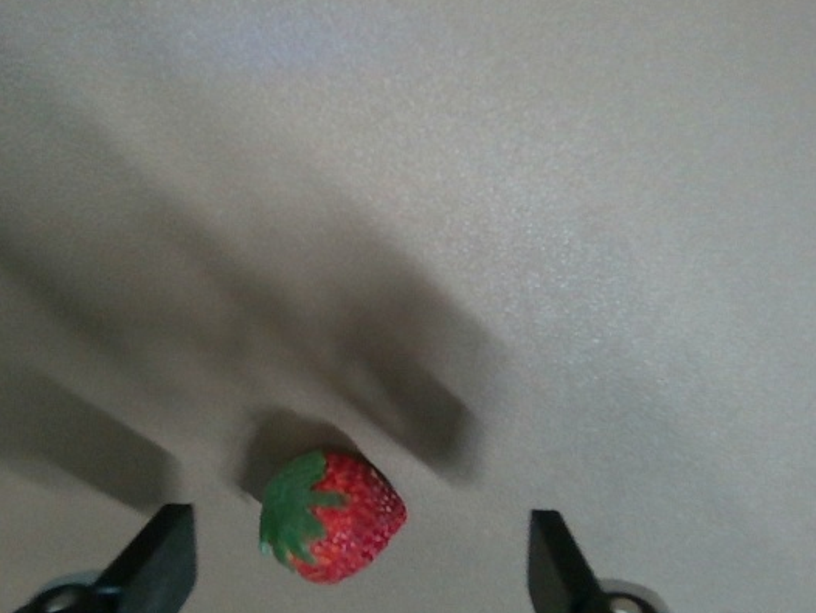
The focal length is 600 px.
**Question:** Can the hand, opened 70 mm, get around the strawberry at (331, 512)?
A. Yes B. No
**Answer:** A.

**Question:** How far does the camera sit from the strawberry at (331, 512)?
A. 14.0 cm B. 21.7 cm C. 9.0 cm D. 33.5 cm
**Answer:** A.

